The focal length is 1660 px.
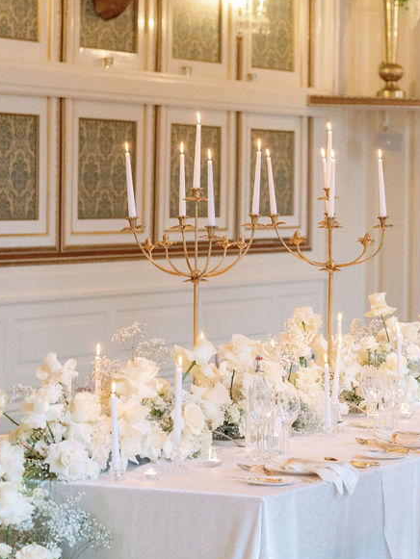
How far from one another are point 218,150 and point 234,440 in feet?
15.2

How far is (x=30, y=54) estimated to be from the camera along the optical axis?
902 cm

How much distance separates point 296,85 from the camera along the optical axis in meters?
11.2

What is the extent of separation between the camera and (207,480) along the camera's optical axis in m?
5.23

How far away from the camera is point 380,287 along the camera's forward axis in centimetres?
1195

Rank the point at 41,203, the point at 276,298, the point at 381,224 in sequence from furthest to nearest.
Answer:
the point at 276,298 → the point at 41,203 → the point at 381,224

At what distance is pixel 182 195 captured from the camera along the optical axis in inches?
221

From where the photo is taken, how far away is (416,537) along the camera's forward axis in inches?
228

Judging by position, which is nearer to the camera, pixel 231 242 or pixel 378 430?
pixel 378 430

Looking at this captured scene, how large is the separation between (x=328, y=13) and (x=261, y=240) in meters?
1.79

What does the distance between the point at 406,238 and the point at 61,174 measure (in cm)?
341

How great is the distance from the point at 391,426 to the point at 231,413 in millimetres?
789

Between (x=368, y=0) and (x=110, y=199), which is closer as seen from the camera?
(x=110, y=199)

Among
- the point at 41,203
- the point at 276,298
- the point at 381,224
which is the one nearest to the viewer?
the point at 381,224

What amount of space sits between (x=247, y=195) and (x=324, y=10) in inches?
63.6

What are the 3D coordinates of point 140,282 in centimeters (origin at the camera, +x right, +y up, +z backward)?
(-41, -2, -988)

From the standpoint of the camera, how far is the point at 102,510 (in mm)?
5136

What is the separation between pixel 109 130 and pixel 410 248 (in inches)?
120

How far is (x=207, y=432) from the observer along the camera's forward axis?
5.54 meters

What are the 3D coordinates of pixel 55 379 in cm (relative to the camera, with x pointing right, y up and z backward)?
(-49, -32, -537)

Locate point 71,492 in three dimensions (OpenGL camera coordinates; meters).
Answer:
(-0.42, -0.65, -5.18)

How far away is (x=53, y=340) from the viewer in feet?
30.4
